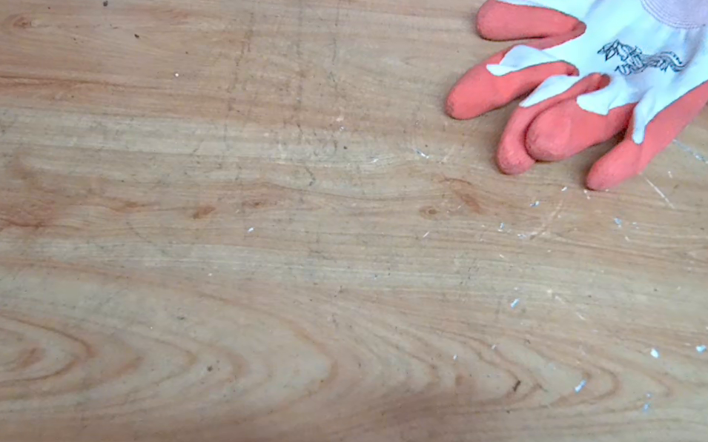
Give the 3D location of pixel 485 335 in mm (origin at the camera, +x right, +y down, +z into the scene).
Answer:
(50, 40, 180)

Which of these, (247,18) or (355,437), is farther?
(247,18)

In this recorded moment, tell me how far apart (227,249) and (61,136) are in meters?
0.111

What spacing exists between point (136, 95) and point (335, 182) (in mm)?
120

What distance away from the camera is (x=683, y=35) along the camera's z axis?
0.923 feet

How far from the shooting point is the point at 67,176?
0.779 ft

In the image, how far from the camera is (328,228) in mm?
214

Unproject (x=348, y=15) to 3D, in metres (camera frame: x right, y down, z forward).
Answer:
(-0.001, -0.119, 0.324)

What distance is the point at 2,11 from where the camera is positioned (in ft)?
1.072

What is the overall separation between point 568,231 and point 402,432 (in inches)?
4.40

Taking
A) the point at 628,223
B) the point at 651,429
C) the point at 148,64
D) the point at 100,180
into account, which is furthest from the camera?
the point at 148,64

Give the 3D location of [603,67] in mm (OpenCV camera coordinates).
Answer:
(138, -79, 270)

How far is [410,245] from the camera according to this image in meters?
0.208

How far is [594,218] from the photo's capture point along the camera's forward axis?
0.214 meters

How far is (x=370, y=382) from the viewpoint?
17.0 cm

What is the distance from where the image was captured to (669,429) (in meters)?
0.156

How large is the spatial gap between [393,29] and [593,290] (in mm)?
196

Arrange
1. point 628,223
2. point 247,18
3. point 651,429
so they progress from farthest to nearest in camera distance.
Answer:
1. point 247,18
2. point 628,223
3. point 651,429

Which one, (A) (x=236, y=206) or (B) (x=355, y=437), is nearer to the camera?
(B) (x=355, y=437)

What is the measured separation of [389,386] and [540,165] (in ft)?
0.424

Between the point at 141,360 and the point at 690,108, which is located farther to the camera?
the point at 690,108

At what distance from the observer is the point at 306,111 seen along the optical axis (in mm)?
264

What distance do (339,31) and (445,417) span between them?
0.229 m
